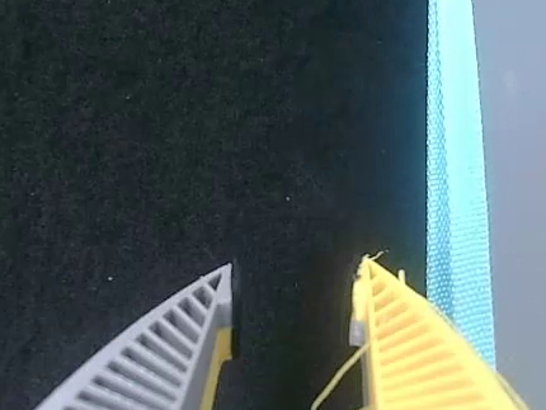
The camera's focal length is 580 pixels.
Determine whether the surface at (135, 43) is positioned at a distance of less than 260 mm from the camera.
Yep
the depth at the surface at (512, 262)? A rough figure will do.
Around 162 mm
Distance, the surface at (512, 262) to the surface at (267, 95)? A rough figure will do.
Around 88 mm
